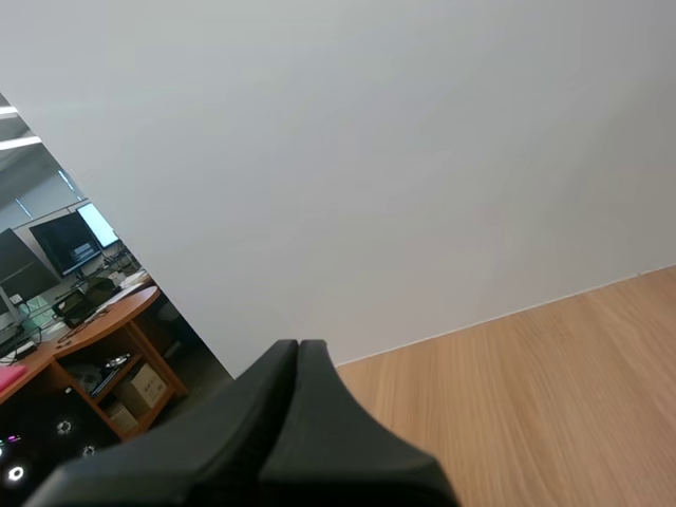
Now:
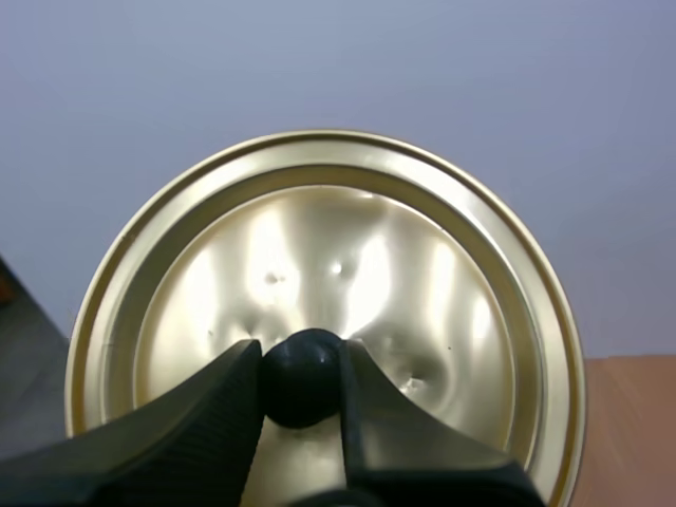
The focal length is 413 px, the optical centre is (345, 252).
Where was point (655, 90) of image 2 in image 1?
out of view
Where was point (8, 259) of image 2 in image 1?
[163, 275]
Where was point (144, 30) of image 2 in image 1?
[215, 47]
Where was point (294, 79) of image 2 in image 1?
[329, 40]
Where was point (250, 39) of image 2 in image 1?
[289, 22]
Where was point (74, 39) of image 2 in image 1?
[175, 74]
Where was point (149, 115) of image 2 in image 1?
[233, 114]
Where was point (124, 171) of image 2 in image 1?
[225, 168]
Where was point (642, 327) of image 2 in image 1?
out of view
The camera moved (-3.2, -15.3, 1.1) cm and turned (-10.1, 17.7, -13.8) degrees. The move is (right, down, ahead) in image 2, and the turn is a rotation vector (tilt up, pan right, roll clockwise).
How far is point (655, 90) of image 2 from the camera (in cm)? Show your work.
Same point in image 1: out of view, so can't triangulate
Depth ~ 35.7 cm
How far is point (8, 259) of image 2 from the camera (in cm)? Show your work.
Same point in image 1: (163, 275)
Lens distortion: small
Without the rotation = (163, 275) rotated by (10.1, -17.7, 13.8) degrees = (-15, 126)
Disparity in y = 126 - 259 = -133 px
Pixels from centre = 126 - 252 = -126 px
Depth = (focal length * move down - pixels from centre * move ahead) / disparity = (413 * (-15.3) - (-126) * 1.1) / (-133) = (-6318.9 - (-138.6)) / (-133) = -6180.3 / (-133) = 46.5 cm
